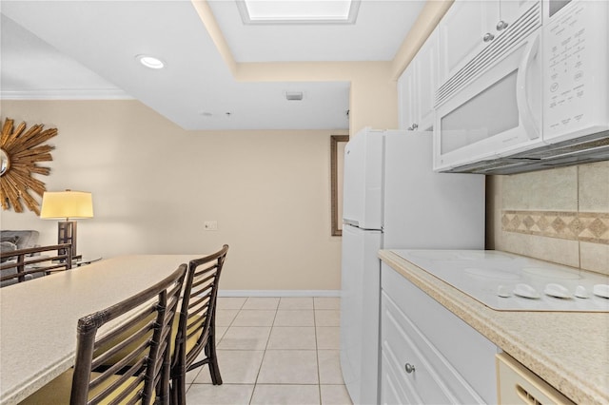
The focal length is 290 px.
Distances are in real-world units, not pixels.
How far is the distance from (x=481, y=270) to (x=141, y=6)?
1.96m

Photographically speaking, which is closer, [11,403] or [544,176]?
[11,403]

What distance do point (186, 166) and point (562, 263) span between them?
12.3 ft

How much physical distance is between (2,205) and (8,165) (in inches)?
20.6

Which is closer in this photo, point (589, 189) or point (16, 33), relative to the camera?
point (589, 189)

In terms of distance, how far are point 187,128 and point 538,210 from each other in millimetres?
3660

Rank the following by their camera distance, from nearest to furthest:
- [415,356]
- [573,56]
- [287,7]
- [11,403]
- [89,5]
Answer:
[11,403], [573,56], [415,356], [89,5], [287,7]

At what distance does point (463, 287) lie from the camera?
0.86 meters

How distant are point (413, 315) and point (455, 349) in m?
0.29

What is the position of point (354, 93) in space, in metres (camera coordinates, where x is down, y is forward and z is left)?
(-0.85, 2.28, -0.39)

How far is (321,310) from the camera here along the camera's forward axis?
129 inches

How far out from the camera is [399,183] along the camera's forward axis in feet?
5.09

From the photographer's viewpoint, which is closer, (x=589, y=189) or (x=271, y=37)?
(x=589, y=189)

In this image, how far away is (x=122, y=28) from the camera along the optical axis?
164cm

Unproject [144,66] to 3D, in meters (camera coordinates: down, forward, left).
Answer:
(-0.96, 2.07, 1.13)

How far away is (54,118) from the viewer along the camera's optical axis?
376cm

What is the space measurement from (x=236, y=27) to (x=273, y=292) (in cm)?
297

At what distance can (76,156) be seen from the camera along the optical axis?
378 centimetres

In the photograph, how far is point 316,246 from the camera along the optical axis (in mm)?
3797

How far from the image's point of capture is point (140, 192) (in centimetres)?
380

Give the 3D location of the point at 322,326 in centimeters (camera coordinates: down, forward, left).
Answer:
(121, 285, -17)

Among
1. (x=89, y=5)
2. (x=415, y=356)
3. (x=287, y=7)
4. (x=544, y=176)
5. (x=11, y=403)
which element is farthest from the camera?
(x=287, y=7)

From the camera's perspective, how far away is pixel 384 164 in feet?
5.09
